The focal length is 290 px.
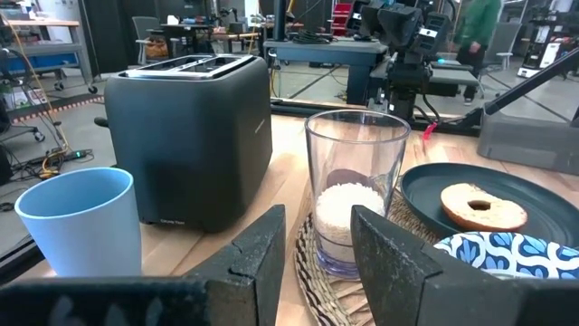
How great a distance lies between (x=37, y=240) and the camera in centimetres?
21.5

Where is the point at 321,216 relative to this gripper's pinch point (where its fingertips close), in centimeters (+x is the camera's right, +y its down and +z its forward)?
(1.6, 2.7, 15.7)

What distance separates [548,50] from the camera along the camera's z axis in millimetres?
4146

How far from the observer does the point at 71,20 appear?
161.00 inches

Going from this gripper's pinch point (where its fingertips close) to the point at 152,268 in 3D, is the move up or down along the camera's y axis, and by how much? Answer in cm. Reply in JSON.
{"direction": "down", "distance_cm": 8.5}

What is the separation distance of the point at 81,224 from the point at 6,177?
9.032 ft

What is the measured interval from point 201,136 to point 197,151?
0.017 m

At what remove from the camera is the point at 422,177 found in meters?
0.435

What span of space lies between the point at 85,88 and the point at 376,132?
493.2 cm

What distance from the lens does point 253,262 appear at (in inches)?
2.53

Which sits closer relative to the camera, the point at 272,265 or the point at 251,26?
the point at 272,265

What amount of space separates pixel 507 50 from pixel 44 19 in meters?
6.392

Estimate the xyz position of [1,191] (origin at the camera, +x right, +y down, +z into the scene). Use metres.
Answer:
(-2.036, 0.179, 2.030)

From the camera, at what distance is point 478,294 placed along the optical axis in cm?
4.4

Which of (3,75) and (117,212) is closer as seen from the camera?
(117,212)

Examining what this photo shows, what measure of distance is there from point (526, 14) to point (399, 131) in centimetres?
576.6

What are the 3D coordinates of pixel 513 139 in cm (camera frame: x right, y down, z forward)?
(42.5, -5.2, 55.8)

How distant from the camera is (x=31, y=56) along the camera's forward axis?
345.0 centimetres

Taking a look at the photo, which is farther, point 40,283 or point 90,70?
point 90,70

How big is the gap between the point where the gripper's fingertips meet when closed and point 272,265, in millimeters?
37

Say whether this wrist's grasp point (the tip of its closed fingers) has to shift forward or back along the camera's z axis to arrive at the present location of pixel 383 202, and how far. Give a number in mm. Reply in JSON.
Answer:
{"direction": "forward", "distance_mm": 139}

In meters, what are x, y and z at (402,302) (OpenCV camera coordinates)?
(0.025, 0.031, 0.067)

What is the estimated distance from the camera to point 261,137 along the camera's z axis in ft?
1.354

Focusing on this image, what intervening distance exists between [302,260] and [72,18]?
5.420 m

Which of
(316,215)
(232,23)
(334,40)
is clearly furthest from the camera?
(232,23)

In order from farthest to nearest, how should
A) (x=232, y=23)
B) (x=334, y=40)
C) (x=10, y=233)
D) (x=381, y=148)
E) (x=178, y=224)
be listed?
(x=232, y=23)
(x=10, y=233)
(x=334, y=40)
(x=178, y=224)
(x=381, y=148)

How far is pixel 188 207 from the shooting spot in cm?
32.0
